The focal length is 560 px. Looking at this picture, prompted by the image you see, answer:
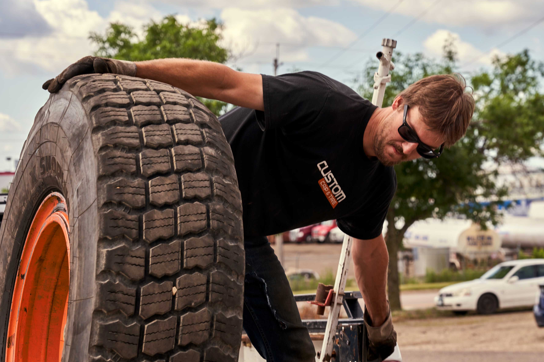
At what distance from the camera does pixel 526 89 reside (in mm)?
17082

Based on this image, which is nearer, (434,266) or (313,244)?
(434,266)

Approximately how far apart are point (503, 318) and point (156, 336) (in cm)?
1726

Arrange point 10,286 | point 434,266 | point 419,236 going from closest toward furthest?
1. point 10,286
2. point 434,266
3. point 419,236

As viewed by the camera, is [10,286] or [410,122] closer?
[10,286]

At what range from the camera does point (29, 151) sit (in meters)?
2.00

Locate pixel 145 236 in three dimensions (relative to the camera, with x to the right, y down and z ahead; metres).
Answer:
(-0.31, 0.14, 1.39)

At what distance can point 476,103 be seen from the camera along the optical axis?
51.9 ft

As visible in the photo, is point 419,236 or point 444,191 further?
point 419,236

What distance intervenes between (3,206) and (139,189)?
139 inches

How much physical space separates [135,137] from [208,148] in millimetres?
209

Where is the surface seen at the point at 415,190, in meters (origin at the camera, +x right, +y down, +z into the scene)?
(3.73, 0.24, 14.72)

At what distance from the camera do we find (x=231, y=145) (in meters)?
2.60

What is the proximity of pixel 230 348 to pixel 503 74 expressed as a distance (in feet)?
59.8

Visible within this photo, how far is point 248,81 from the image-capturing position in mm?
2254

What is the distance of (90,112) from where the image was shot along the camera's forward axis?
1.58m

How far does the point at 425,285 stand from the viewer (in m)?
25.8

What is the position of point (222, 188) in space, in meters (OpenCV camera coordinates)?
(-0.14, 0.02, 1.55)

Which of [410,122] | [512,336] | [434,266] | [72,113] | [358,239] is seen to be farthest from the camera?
[434,266]

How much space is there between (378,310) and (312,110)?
1.24 meters

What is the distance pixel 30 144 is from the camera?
6.58ft

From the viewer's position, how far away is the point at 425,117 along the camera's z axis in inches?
99.0

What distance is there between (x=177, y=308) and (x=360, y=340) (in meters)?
1.82
